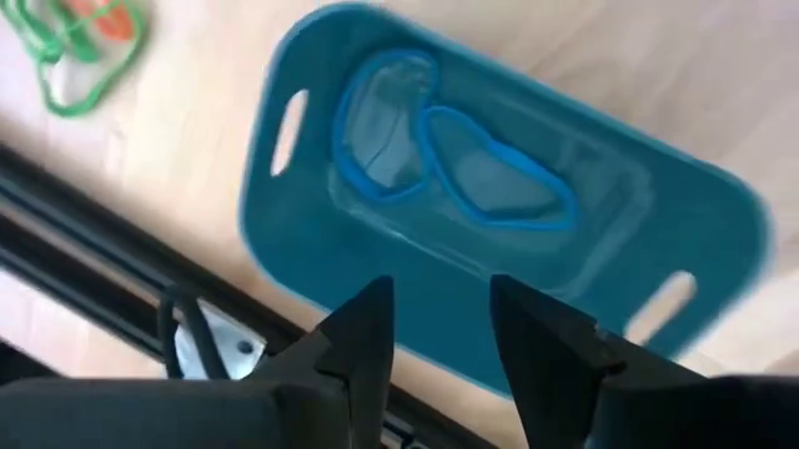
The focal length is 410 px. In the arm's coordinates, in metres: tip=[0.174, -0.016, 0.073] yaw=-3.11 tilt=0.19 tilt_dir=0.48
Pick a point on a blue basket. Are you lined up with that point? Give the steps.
Blue basket: at (499, 237)
Spot straight below the gripper: (456, 197)
Offset right in the image: about 0.020 m
Offset up in the image: about -0.020 m
Image right, in the arm's axes = (cos(yaw), sin(yaw)) = (cos(-3.11), sin(-3.11)) = (-1.000, -0.032)
Image up, in the arm's axes = (-sin(yaw), cos(yaw)) = (0.032, -1.000)
Move = offset right * image right + offset up * image up = 0.020 * (-1.000, -0.032) + (-0.020) * (0.032, -1.000) = (-0.021, 0.019) m
New position = tip + move = (0.174, -0.016) + (-0.021, 0.019) = (0.153, 0.003) m
Length of the move = sqrt((-0.021)^2 + 0.019^2) = 0.028 m
Lined up (within 0.02 m)? 0.028 >= 0.02, so no
